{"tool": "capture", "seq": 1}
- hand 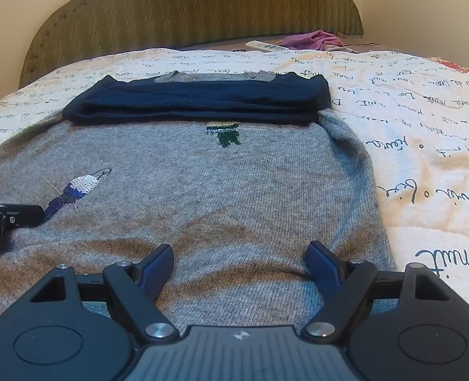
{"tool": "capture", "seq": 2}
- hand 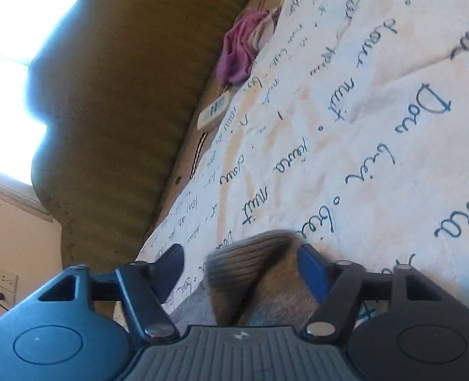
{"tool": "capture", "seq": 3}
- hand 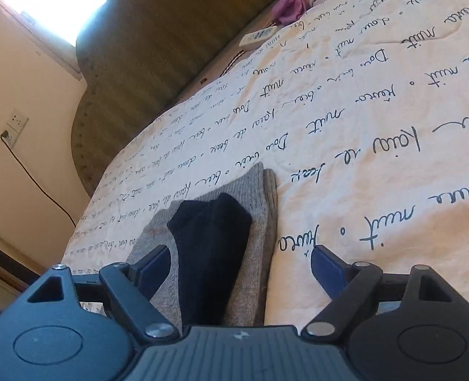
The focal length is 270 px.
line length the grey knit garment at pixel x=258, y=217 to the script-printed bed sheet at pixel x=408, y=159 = 123 mm
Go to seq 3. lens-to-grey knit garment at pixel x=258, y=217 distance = 220 mm
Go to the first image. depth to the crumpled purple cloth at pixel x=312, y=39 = 805 mm
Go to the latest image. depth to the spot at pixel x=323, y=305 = 144 mm
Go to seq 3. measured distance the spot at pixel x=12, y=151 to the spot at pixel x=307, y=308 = 1293 mm
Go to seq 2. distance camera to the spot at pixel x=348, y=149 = 157 mm
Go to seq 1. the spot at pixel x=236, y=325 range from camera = 109 mm
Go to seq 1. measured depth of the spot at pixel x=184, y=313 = 114 mm
